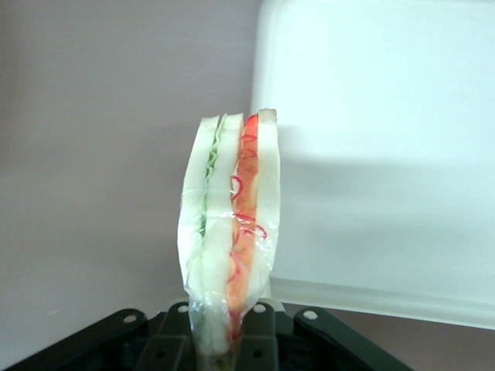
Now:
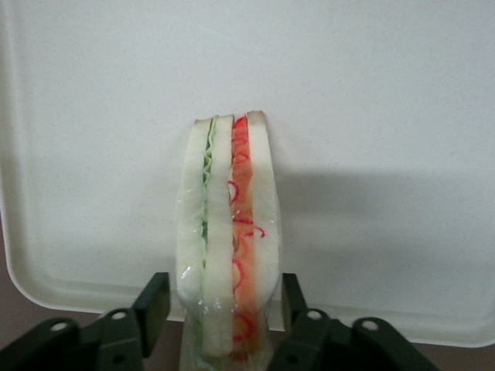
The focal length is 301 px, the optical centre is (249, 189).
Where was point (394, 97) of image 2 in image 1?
out of view
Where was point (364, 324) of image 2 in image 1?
on the gripper
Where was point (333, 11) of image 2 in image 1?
out of view
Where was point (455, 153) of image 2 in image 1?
out of view
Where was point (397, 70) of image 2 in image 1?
out of view
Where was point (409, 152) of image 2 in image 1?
out of view
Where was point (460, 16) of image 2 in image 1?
out of view
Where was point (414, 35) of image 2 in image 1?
out of view
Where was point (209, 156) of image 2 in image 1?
moved
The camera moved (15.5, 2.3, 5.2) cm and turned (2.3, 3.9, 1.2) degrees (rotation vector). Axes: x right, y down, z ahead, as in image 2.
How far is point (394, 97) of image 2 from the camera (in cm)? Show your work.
Same point in image 1: out of view, so can't triangulate
Estimated depth ≈ 19.2 cm
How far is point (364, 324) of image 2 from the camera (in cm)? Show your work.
Same point in image 1: it moves with the camera, so can't triangulate
Estimated depth ≈ 10.5 cm
